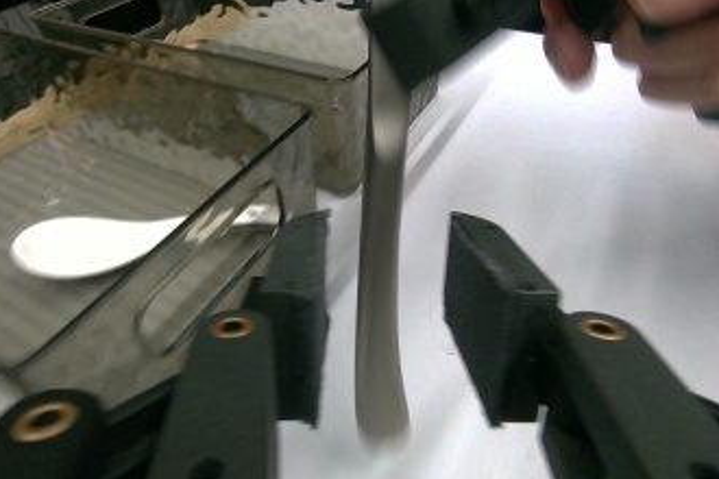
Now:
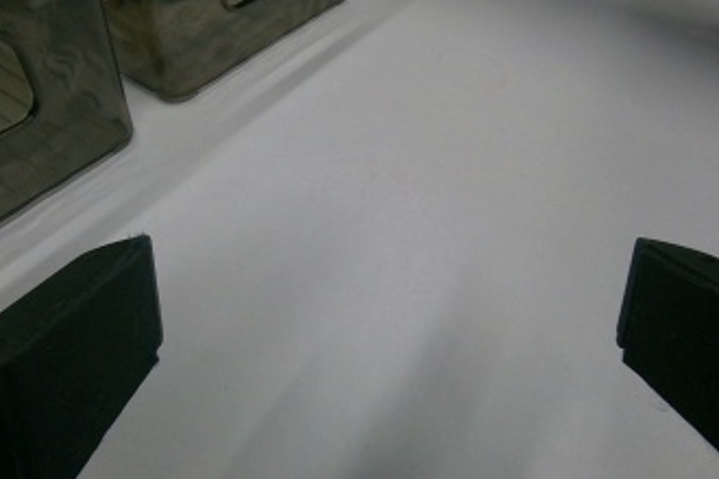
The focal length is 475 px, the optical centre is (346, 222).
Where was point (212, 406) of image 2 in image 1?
out of view
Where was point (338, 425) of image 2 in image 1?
out of view
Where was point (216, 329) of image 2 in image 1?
out of view
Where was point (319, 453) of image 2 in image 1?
out of view
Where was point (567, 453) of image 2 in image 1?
out of view
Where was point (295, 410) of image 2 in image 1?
out of view
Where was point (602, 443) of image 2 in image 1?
out of view
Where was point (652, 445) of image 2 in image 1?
out of view
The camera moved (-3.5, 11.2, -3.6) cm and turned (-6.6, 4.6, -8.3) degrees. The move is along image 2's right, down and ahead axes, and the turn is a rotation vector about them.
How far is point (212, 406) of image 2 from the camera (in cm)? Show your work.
Same point in image 1: out of view, so can't triangulate
Depth by eye ≈ 13.5 cm
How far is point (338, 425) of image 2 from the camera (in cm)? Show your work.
Same point in image 1: out of view, so can't triangulate
Depth by eye ≈ 13.6 cm
